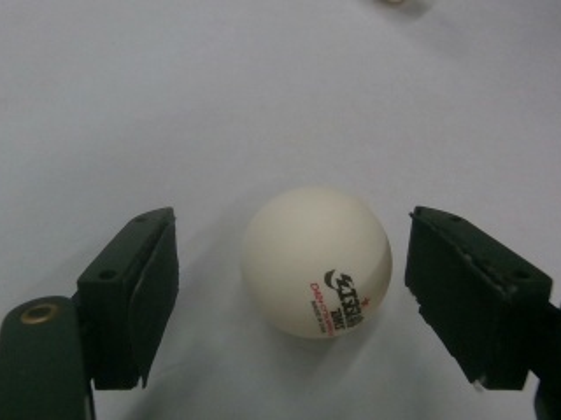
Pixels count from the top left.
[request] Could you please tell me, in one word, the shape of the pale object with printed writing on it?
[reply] Sphere
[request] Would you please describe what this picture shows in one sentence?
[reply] A white ball with red and black printing rests on a pale surface between the two open black fingers of a gripper.
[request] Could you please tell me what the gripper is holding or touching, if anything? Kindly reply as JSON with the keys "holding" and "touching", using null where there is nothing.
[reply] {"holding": null, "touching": null}
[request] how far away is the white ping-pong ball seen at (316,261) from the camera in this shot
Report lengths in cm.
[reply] 7.5 centimeters.
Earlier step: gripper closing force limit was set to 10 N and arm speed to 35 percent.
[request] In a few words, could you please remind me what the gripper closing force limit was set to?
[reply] 10 N
